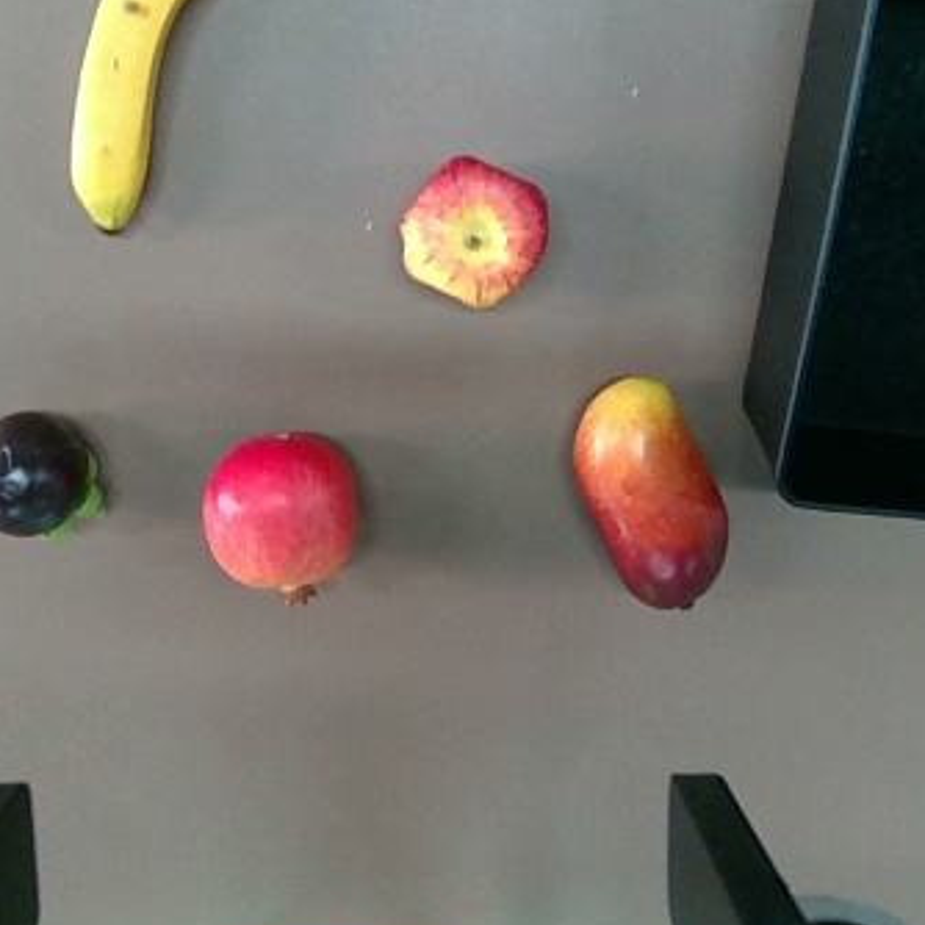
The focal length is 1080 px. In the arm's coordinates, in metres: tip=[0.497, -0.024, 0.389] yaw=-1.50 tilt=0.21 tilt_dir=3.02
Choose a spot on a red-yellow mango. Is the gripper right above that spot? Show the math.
Red-yellow mango: pixel (649, 491)
Spot straight below the gripper: (436, 295)
Offset right in the image ≈ 0.101 m
Offset up in the image ≈ -0.085 m
Image right, in the arm's axes = (cos(yaw), sin(yaw)) = (cos(-1.50), sin(-1.50)) = (0.071, -0.997)
Image up, in the arm's axes = (-sin(yaw), cos(yaw)) = (0.997, 0.071)
Move = offset right × image right + offset up × image up = 0.101 × (0.071, -0.997) + (-0.085) × (0.997, 0.071) = (-0.078, -0.107) m
Target = tip + move = (0.497, -0.024) + (-0.078, -0.107) = (0.419, -0.131) m
Length of the move = √((-0.078)² + (-0.107)²) = 0.132 m
Lined up (within 0.02 m)? 0.132 ≥ 0.02, so no
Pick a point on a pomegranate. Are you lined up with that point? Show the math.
Pomegranate: pixel (281, 510)
Spot straight below the gripper: (436, 295)
Offset right in the image ≈ -0.075 m
Offset up in the image ≈ -0.090 m
Image right, in the arm's axes = (cos(yaw), sin(yaw)) = (cos(-1.50), sin(-1.50)) = (0.071, -0.997)
Image up, in the arm's axes = (-sin(yaw), cos(yaw)) = (0.997, 0.071)
Move = offset right × image right + offset up × image up = -0.075 × (0.071, -0.997) + (-0.090) × (0.997, 0.071) = (-0.095, 0.068) m
Target = tip + move = (0.497, -0.024) + (-0.095, 0.068) = (0.402, 0.044) m
Length of the move = √((-0.095)² + 0.068²) = 0.117 m
Lined up (within 0.02 m)? 0.117 ≥ 0.02, so no
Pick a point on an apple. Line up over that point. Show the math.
Apple: pixel (477, 234)
Spot straight below the gripper: (436, 295)
Offset right in the image ≈ 0.020 m
Offset up in the image ≈ 0.039 m
Image right, in the arm's axes = (cos(yaw), sin(yaw)) = (cos(-1.50), sin(-1.50)) = (0.071, -0.997)
Image up, in the arm's axes = (-sin(yaw), cos(yaw)) = (0.997, 0.071)
Move = offset right × image right + offset up × image up = 0.020 × (0.071, -0.997) + 0.039 × (0.997, 0.071) = (0.040, -0.017) m
Target = tip + move = (0.497, -0.024) + (0.040, -0.017) = (0.537, -0.041) m
Length of the move = √(0.040² + (-0.017)²) = 0.043 m
Lined up to begin with (within 0.02 m)? 0.043 ≥ 0.02, so no
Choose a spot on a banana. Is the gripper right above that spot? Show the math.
Banana: pixel (148, 26)
Spot straight below the gripper: (436, 295)
Offset right in the image ≈ -0.126 m
Offset up in the image ≈ 0.131 m
Image right, in the arm's axes = (cos(yaw), sin(yaw)) = (cos(-1.50), sin(-1.50)) = (0.071, -0.997)
Image up, in the arm's axes = (-sin(yaw), cos(yaw)) = (0.997, 0.071)
Move = offset right × image right + offset up × image up = -0.126 × (0.071, -0.997) + 0.131 × (0.997, 0.071) = (0.122, 0.135) m
Target = tip + move = (0.497, -0.024) + (0.122, 0.135) = (0.619, 0.111) m
Length of the move = √(0.122² + 0.135²) = 0.182 m
Lined up (within 0.02 m)? 0.182 ≥ 0.02, so no
